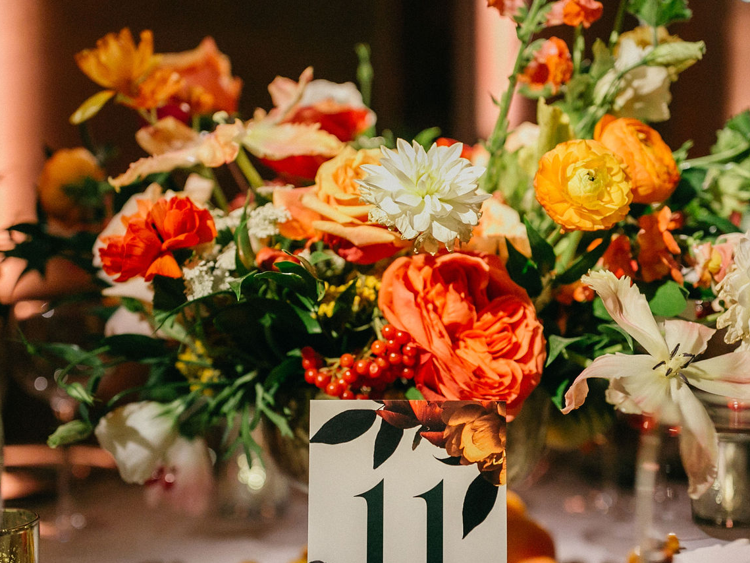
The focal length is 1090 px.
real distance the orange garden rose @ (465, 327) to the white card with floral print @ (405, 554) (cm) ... 12
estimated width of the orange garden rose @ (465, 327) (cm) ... 10
